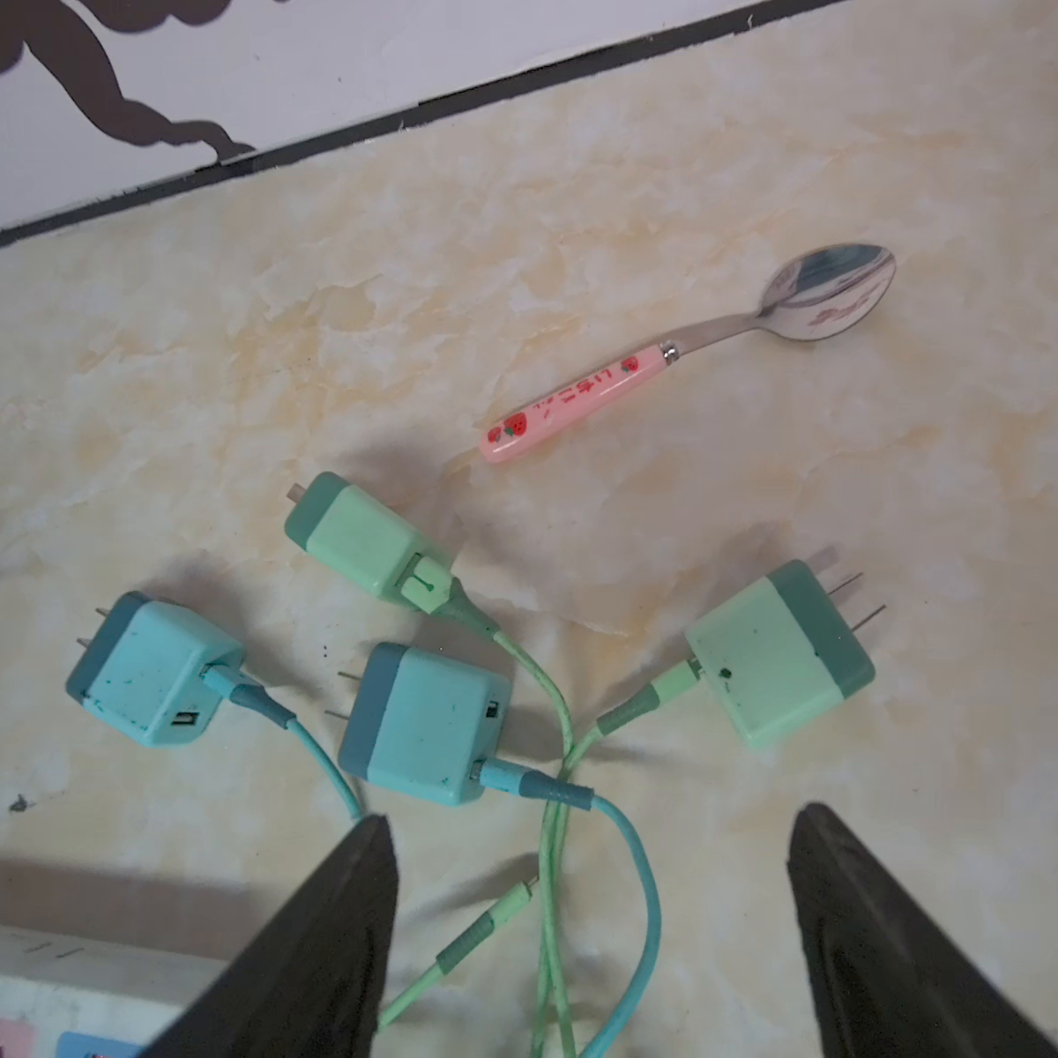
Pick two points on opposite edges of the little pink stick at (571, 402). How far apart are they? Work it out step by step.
Real size ≈ 8.1 cm
Endpoints: (483, 453), (661, 351)
Apparent size = sqrt((661 - 483)^2 + (453 - 351)^2) = 205 px
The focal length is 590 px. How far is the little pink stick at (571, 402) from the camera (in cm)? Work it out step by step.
Depth = focal length * real size / apparent size = 590 * 8.1 / 205 = 23.3 cm
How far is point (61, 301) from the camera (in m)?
0.326
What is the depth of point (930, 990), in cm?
6.5
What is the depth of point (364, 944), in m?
0.085
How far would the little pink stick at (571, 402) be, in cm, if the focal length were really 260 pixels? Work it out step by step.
Depth = focal length * real size / apparent size = 260 * 8.1 / 205 = 10.3 cm
